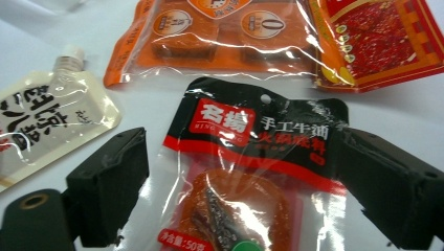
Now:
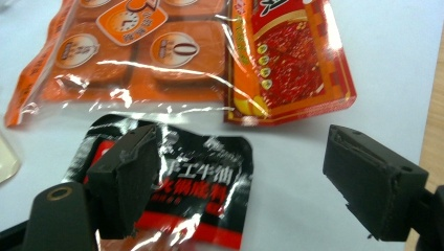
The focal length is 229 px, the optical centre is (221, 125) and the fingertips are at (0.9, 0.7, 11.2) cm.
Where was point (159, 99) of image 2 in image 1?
[248, 67]
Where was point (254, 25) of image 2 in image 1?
[330, 9]
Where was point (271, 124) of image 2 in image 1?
[359, 92]
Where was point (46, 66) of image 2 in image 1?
[141, 37]
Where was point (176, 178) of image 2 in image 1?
[274, 132]
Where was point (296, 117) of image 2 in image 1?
[388, 83]
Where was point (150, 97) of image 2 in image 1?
[239, 65]
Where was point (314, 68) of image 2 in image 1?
[403, 40]
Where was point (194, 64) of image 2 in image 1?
[281, 37]
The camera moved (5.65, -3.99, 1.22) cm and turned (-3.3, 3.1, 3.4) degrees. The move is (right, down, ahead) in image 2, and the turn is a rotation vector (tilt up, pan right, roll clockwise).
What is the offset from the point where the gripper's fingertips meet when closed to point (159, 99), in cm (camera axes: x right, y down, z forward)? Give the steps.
In image 1: (248, 67)
Lens distortion: small
Corrected for the turn = (248, 67) rotated by (3.3, -3.1, -3.4) degrees = (232, 52)
Disparity in x = 232 − 159 = 73 px
Pixels from centre = 232 − 221 = 11 px
Depth = (focal length × move right − pixels from centre × move ahead) / disparity = (229 × 5.65 − 11 × 1.22) / 73 = (1293.85 − 13.42) / 73 = 1280.43 / 73 = 17.5 cm
Right of the camera = (x − centre x) × depth / focal length = (159 − 221) × 17.5 / 229 = -4.7 cm
Down from the camera = (y − centre y) × depth / focal length = (99 − 125) × 17.5 / 229 = -2.0 cm
Offset = (right, down, depth) − fingertips = (-4.7, -2.0, 17.5) − (0.9, 0.7, 11.2) = (-5.6, -2.7, 6.3) cm
Would the fingertips close on that exact spot? no
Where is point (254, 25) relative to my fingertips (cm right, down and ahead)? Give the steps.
In image 1: (330, 9)
Lens distortion: small
Corrected for the turn = (330, 9) rotated by (3.3, -3.1, -3.4) degrees = (311, -11)
Disparity in x = 311 − 254 = 57 px
Pixels from centre = 311 − 221 = 90 px
Depth = (focal length × move right − pixels from centre × move ahead) / disparity = (229 × 5.65 − 90 × 1.22) / 57 = (1293.85 − 109.8) / 57 = 1184.05 / 57 = 20.8 cm
Right of the camera = (x − centre x) × depth / focal length = (254 − 221) × 20.8 / 229 = 3.0 cm
Down from the camera = (y − centre y) × depth / focal length = (25 − 125) × 20.8 / 229 = -9.1 cm
Offset = (right, down, depth) − fingertips = (3.0, -9.1, 20.8) − (0.9, 0.7, 11.2) = (2.1, -9.8, 9.6) cm
Would the fingertips close on that exact spot? no
